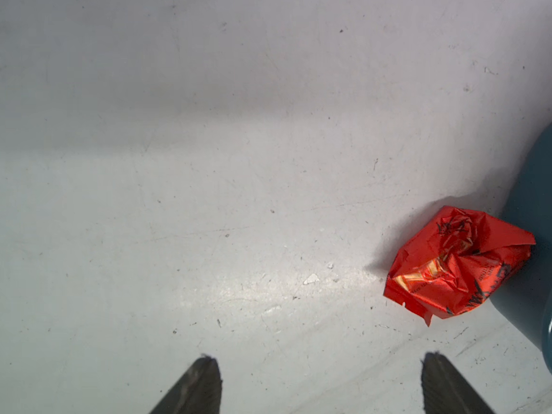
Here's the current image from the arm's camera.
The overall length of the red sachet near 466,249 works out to 74mm.
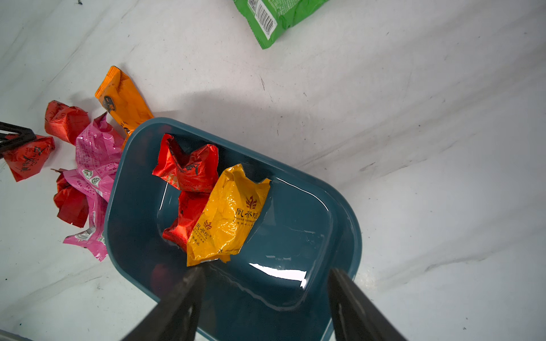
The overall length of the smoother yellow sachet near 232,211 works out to 85mm.
